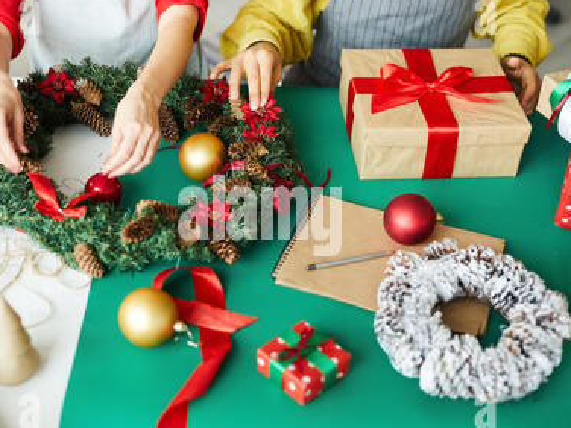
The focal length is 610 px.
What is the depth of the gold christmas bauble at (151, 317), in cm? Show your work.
Edges: (117, 317), (178, 317)
True size ~ 8.6 cm
Apparent size = 178 - 117 = 61 px
Distance from the camera = focal length * true size / apparent size = 610 * 8.6 / 61 = 86.0 cm
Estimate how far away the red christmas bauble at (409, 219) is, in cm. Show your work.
Edges: (382, 220), (436, 220)
True size ~ 8.7 cm
Apparent size = 436 - 382 = 54 px
Distance from the camera = focal length * true size / apparent size = 610 * 8.7 / 54 = 98.3 cm
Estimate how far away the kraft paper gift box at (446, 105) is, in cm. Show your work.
Edges: (343, 117), (527, 117)
True size ~ 34.5 cm
Apparent size = 527 - 343 = 184 px
Distance from the camera = focal length * true size / apparent size = 610 * 34.5 / 184 = 114.4 cm
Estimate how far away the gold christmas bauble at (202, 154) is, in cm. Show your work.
Edges: (202, 132), (202, 182)
True size ~ 9.1 cm
Apparent size = 182 - 132 = 50 px
Distance from the camera = focal length * true size / apparent size = 610 * 9.1 / 50 = 111.0 cm
